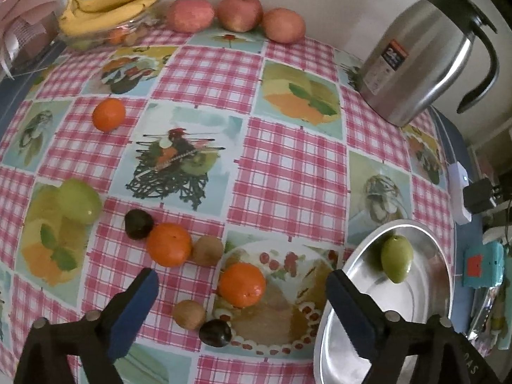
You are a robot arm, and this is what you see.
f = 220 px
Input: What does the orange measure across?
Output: 1.4 inches
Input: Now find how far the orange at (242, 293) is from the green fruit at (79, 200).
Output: 6.0 inches
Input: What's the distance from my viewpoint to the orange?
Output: 5.9 inches
